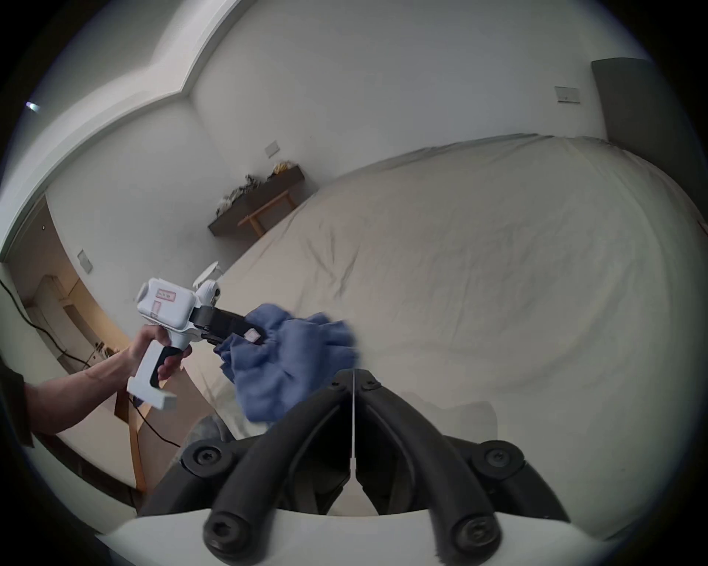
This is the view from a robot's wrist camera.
**Would the point at 302,234 be farther from the viewpoint than the point at 303,153? Yes or no?**
No.

**Which of the point at 448,299 or the point at 286,254 is the shorter distance from the camera?**
The point at 448,299.

**distance camera the point at 221,164
No need to be exact.**
1.77 m.

**camera to the point at 318,116 distance pls
No need to be exact.**
1.17 m.

**From where this photo was taken, how far away is the point at 174,262? No need to be exact.**
1.49 m.

**Length of the straight line joining the point at 448,299 and the point at 221,164? No need to be exact.**
2.57 m.

